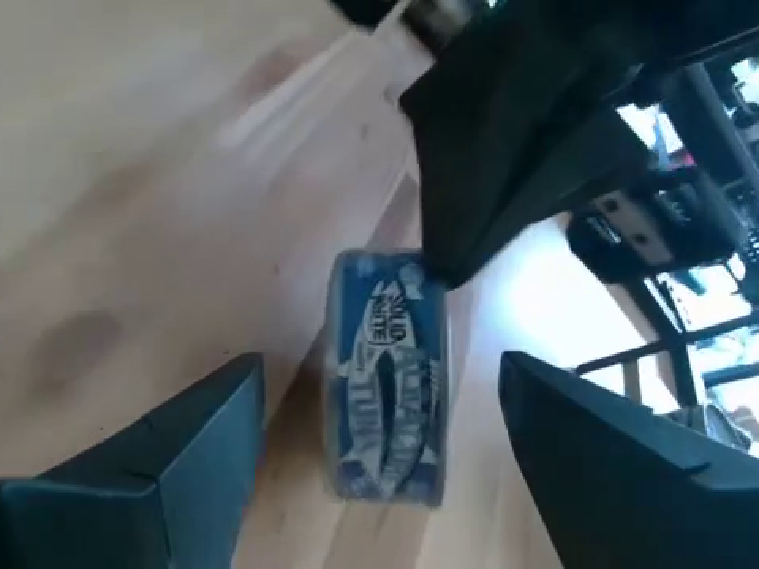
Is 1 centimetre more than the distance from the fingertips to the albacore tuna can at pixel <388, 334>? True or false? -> False.
